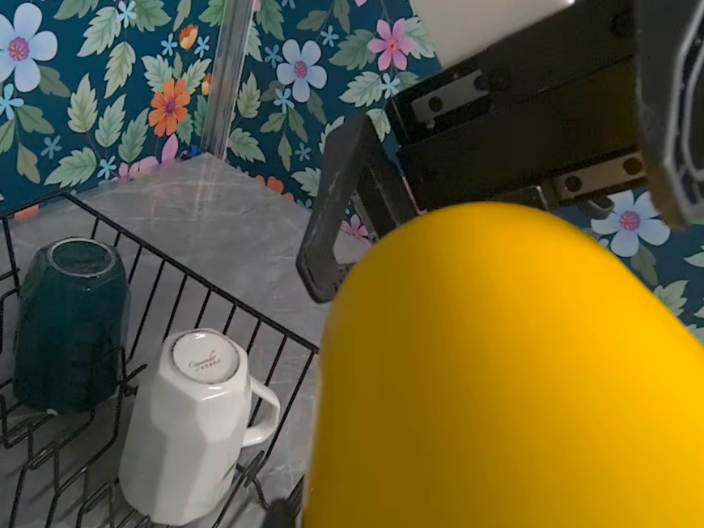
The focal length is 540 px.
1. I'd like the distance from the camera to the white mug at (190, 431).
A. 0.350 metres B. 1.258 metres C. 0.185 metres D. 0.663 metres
A
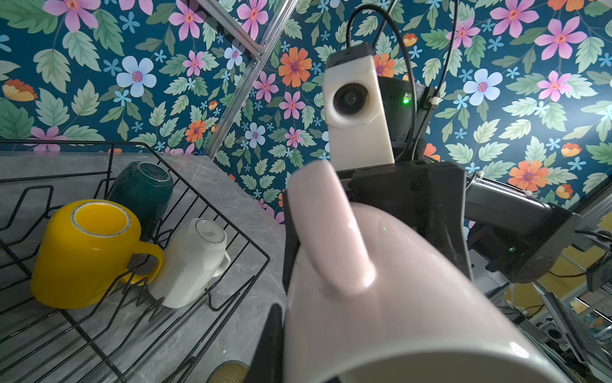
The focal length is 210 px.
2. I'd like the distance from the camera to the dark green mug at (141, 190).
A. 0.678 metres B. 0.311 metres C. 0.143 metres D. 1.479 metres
B
